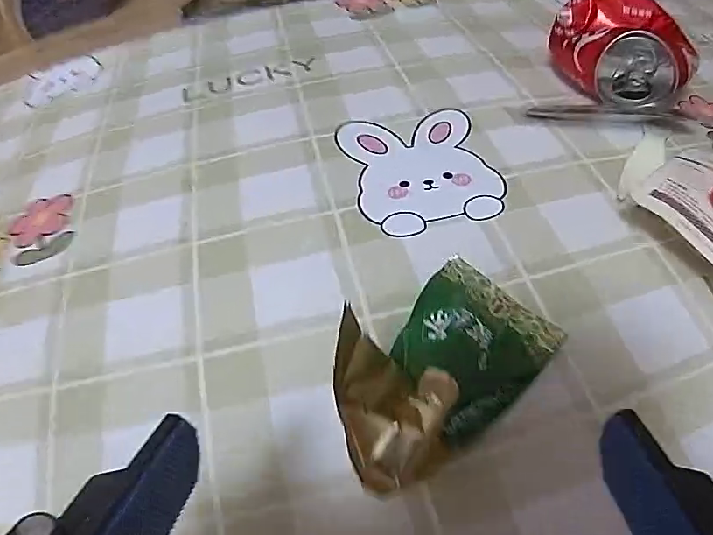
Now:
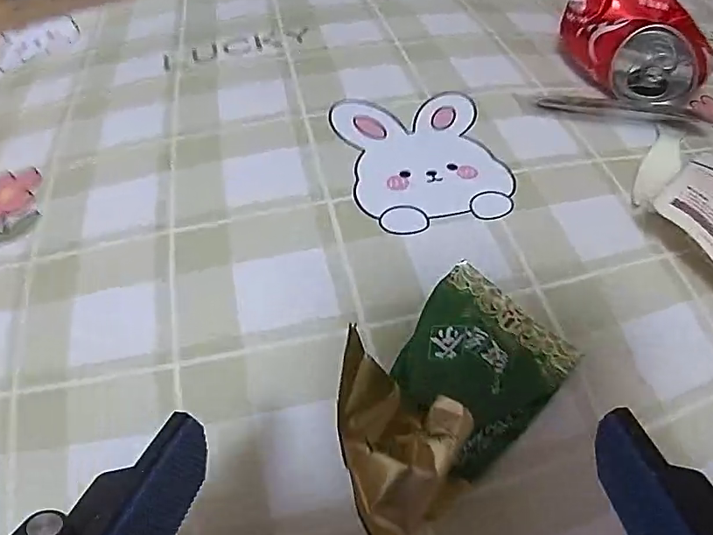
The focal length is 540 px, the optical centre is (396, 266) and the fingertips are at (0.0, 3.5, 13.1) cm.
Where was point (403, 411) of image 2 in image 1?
[400, 387]
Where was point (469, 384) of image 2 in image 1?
[457, 360]
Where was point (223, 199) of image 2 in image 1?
[240, 213]
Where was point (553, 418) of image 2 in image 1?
[540, 392]
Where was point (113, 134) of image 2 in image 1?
[138, 161]
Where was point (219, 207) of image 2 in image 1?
[236, 220]
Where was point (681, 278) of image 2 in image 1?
[665, 265]
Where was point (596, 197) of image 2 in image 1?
[582, 195]
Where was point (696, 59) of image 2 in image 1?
[676, 61]
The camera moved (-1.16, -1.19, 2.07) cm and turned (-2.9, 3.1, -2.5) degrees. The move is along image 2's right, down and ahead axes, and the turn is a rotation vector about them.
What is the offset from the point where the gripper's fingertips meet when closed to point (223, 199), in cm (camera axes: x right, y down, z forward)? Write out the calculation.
Same point in image 1: (240, 213)
Lens distortion: too large to triangulate
Depth by eye: about 21.7 cm
Right of the camera: about -7.2 cm
Down from the camera: about -2.8 cm
Offset = (right, down, depth) - fingertips = (-7.2, -2.8, 21.7) - (0.0, 3.5, 13.1) = (-7.2, -6.3, 8.6) cm
Is that point where the fingertips would close? no
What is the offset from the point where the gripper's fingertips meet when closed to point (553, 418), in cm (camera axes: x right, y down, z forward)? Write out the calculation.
Same point in image 1: (540, 392)
Lens distortion: small
Without the rotation = (540, 392) rotated by (2.9, -3.1, 2.5) degrees = (503, 367)
Shift in y = 367 - 418 = -51 px
Pixels from centre = 367 - 266 = 101 px
Depth = (focal length * move down - pixels from centre * move ahead) / shift = (540 * (-1.19) - 101 * 2.07) / (-51) = (-642.6 - 209.07) / (-51) = -851.67 / (-51) = 16.7 cm
Right of the camera: about 5.1 cm
Down from the camera: about 5.0 cm
Offset = (right, down, depth) - fingertips = (5.1, 5.0, 16.7) - (0.0, 3.5, 13.1) = (5.1, 1.5, 3.6) cm
Is that point where the fingertips would close? no
